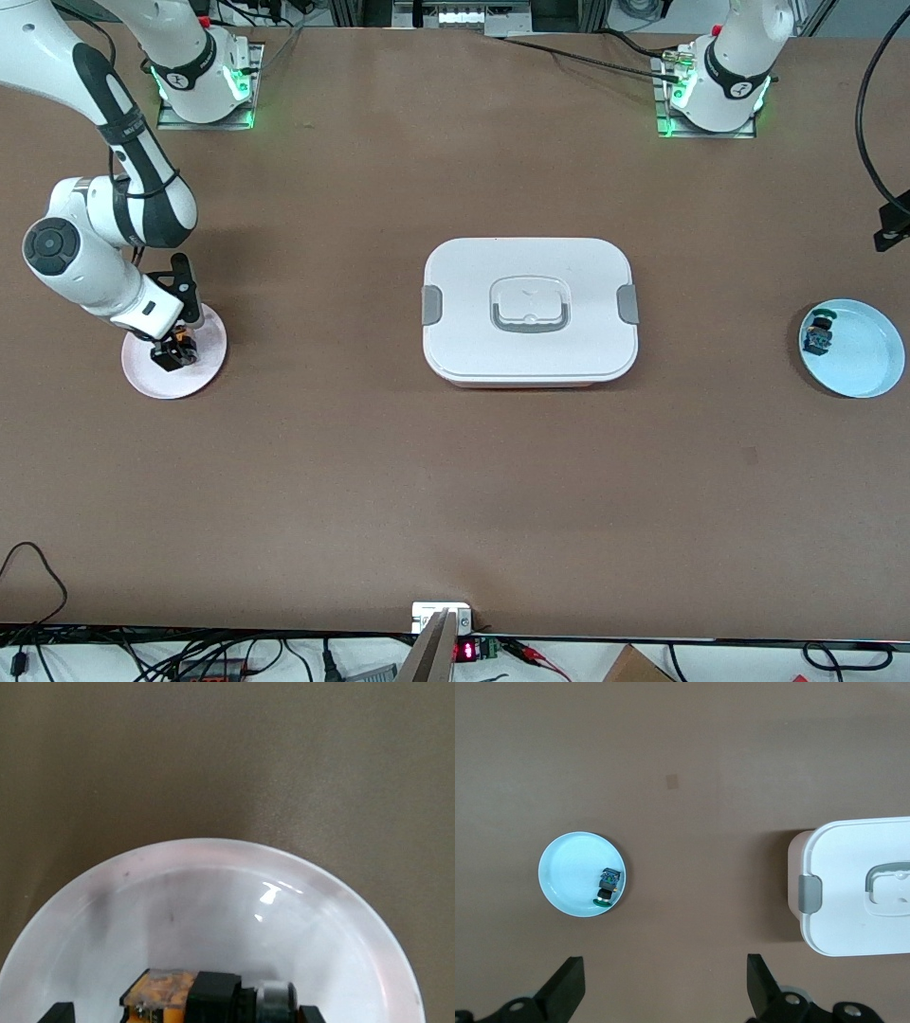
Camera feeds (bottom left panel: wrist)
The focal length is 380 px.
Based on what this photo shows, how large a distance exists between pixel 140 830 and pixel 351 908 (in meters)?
0.096

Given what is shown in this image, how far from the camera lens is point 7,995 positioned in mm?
157

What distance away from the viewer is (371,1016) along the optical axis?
0.167m

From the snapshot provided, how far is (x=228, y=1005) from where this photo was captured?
14.1 centimetres

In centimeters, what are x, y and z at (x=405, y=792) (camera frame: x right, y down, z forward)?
(7.8, -2.6, 16.9)

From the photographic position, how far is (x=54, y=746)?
0.162 m

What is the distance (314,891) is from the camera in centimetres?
16.0

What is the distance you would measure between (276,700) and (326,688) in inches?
0.84

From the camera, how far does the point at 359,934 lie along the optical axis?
0.162m

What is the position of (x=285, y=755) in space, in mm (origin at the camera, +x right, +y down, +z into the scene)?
(24, -41, 166)

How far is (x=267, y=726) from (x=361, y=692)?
4.2cm

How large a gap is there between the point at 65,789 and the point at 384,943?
152mm

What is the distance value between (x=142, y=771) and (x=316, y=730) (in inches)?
3.00

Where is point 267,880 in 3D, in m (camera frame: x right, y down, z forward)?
(0.017, 0.012, 0.161)

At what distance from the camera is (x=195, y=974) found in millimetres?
161

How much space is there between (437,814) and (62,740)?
0.546 feet

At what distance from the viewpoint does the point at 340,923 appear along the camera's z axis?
0.533 feet

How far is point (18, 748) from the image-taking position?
16.2cm
